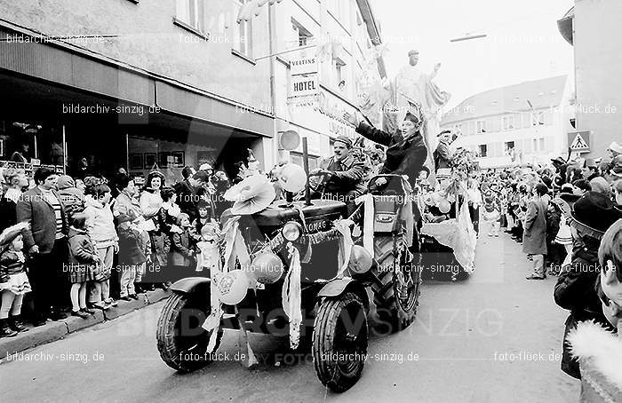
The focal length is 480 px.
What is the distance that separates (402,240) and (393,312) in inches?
32.0

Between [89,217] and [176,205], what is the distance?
185 centimetres

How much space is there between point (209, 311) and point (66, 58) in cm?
460

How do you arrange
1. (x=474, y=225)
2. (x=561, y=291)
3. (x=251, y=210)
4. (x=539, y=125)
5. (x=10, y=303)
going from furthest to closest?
1. (x=539, y=125)
2. (x=474, y=225)
3. (x=10, y=303)
4. (x=251, y=210)
5. (x=561, y=291)

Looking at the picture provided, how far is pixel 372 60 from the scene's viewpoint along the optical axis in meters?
7.29

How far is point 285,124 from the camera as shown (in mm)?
13945

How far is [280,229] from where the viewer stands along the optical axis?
3.88 meters

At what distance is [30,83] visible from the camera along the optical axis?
651cm

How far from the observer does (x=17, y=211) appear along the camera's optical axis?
5.32 meters

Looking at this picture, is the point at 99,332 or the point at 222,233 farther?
the point at 99,332

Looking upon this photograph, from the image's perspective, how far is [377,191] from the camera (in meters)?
5.38

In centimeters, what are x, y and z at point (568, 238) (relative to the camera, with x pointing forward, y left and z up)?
(714, -386, -55)

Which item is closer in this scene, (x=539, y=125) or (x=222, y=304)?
(x=222, y=304)

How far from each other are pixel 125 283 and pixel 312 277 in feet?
12.6

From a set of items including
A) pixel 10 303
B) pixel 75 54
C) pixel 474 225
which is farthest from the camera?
pixel 474 225

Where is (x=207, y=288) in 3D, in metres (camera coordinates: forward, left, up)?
(4.22, 0.92, -0.78)

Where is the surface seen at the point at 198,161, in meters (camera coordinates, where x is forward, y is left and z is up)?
(11.77, 2.78, 1.00)

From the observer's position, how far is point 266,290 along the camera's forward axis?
399 cm

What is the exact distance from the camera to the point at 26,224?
5219 mm

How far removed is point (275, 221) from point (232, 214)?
372 mm

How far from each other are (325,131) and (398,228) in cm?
1346

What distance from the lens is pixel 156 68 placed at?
8.77m

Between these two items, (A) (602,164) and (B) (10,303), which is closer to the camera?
(B) (10,303)
